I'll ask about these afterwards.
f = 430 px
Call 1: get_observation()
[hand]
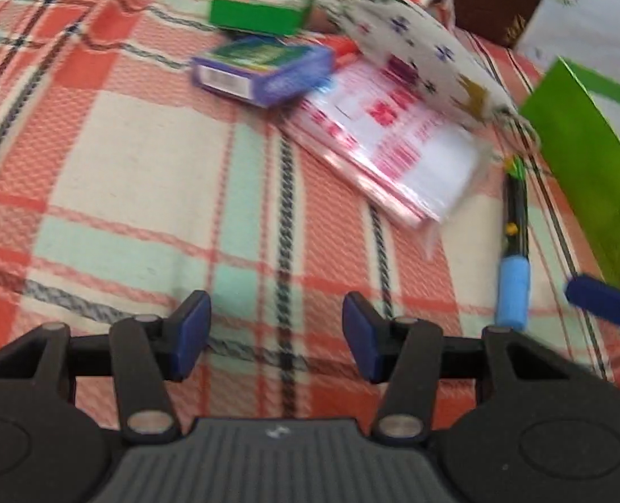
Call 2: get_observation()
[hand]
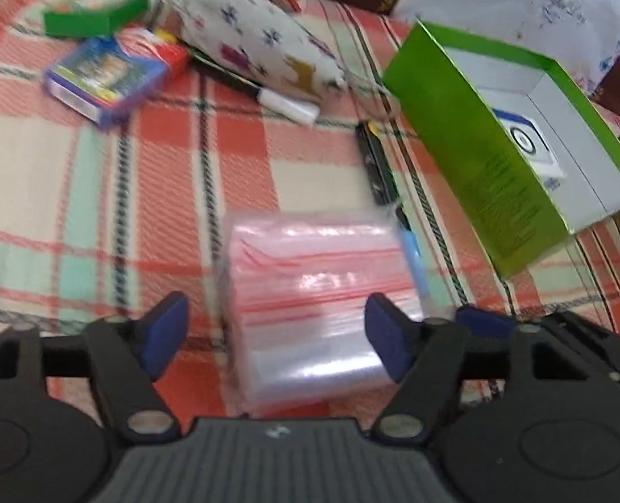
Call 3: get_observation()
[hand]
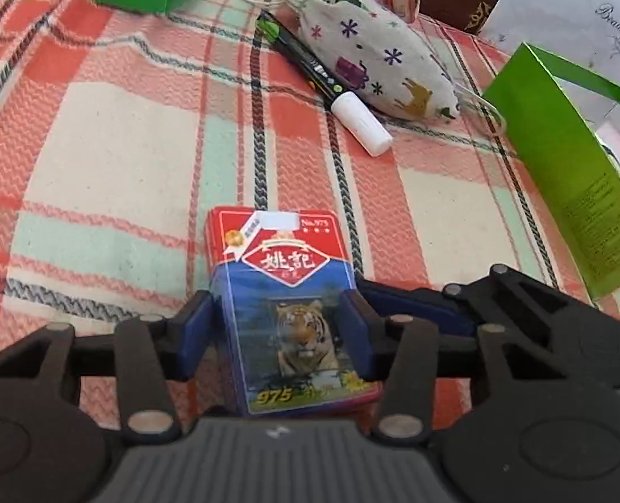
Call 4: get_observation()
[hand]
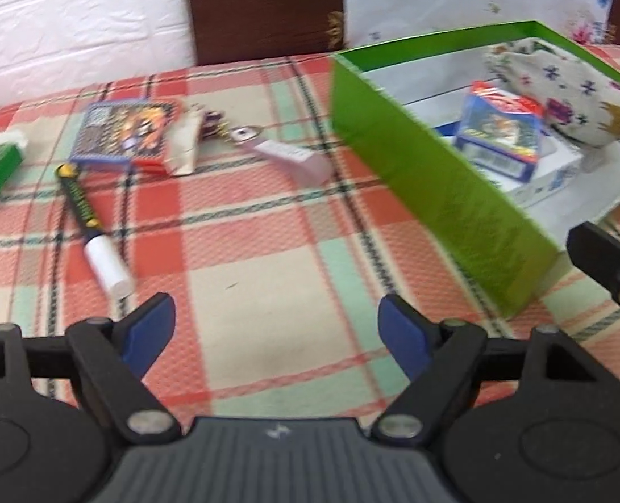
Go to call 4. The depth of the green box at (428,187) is 25.3 cm.
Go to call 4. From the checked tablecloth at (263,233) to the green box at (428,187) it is 10.7 cm.
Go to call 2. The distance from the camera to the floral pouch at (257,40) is 23.5 cm.
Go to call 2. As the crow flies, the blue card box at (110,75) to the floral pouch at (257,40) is 9.4 cm.
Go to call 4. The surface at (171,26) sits 40.1 cm from the camera.
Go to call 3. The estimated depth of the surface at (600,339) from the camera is 13.6 cm.
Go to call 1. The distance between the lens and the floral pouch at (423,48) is 22.6 cm.
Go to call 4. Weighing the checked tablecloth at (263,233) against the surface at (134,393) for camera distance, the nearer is the surface at (134,393).
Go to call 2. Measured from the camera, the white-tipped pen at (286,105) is 27.5 cm away.
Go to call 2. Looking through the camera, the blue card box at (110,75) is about 22.3 cm away.
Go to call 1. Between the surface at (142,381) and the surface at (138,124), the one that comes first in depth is the surface at (142,381).
